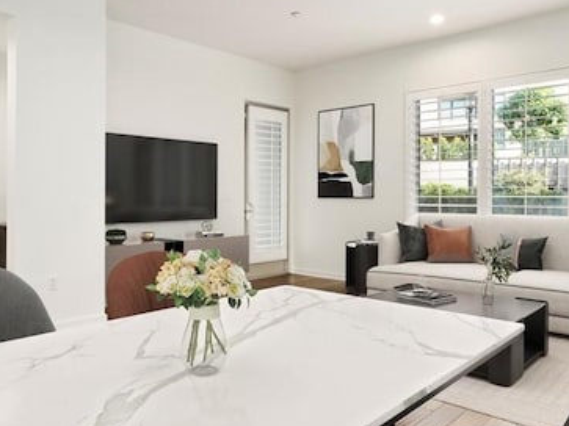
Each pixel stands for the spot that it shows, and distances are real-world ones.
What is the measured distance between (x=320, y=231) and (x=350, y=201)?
23.4 inches

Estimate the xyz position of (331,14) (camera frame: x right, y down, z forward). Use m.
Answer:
(0.45, -1.90, 4.75)

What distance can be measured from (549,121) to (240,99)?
3373 millimetres

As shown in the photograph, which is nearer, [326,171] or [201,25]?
[201,25]

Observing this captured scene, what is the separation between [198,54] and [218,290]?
5.07 m

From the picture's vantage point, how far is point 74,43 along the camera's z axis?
397cm

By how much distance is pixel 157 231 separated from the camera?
17.7 ft

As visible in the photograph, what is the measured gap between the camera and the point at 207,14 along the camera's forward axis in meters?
4.71

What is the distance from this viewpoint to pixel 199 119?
5700 millimetres

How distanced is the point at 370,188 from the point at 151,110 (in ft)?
8.86

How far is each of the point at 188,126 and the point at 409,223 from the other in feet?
8.72

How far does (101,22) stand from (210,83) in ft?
5.95

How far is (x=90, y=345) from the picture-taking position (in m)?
1.26

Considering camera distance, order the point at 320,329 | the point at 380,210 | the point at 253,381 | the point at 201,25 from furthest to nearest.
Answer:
1. the point at 380,210
2. the point at 201,25
3. the point at 320,329
4. the point at 253,381

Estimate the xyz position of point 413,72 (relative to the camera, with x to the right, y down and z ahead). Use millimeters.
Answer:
(1460, -1602, 5701)

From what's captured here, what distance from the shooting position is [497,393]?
9.22ft

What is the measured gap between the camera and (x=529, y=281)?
4.01 m

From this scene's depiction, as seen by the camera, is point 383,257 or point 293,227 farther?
point 293,227

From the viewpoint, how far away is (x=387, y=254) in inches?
201

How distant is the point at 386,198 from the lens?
19.5 ft

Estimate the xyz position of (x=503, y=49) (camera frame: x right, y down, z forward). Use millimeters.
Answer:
(2201, -1650, 5046)

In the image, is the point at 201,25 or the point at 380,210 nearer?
the point at 201,25

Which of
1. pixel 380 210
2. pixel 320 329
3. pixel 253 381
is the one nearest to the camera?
pixel 253 381
